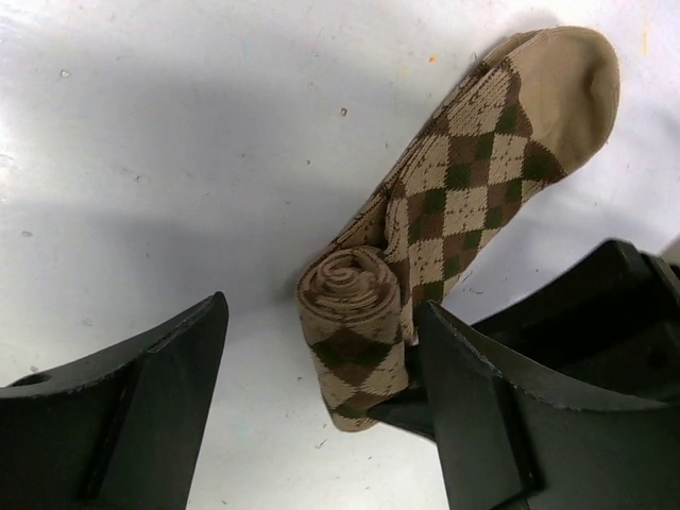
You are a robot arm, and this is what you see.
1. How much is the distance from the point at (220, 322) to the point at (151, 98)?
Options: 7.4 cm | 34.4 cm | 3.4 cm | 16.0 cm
7.4 cm
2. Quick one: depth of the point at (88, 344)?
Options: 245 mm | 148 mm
148 mm
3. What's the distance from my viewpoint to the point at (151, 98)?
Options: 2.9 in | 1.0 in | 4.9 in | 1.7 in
4.9 in
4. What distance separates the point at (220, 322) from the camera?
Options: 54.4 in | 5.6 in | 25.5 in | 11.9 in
5.6 in
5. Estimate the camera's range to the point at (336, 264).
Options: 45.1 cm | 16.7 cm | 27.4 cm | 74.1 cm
16.7 cm
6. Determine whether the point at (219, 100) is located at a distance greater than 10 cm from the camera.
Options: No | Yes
Yes
